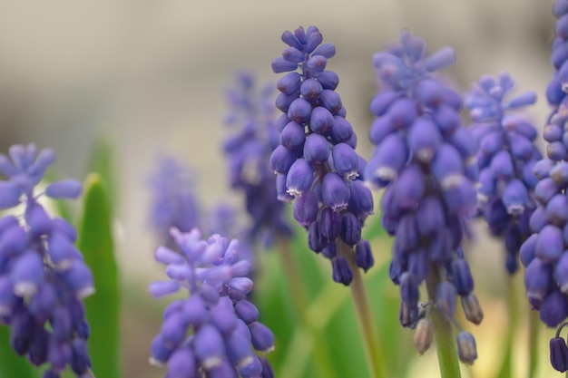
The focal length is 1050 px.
(1) What distance is the foreground flower spike at (425, 183) from the camera at in mm? Number only.
Solution: 150
(2) Which is further into the scene, the spot at pixel (524, 206) or the spot at pixel (4, 309)?
Solution: spot at pixel (524, 206)
(3) In this image, is the tiny bell-shaped floret at (209, 346) over 300 millimetres away from the camera?
Solution: Nope.
(4) Where along the depth axis is the spot at pixel (431, 245), counting from the camera in mm? Number only.
Solution: 150
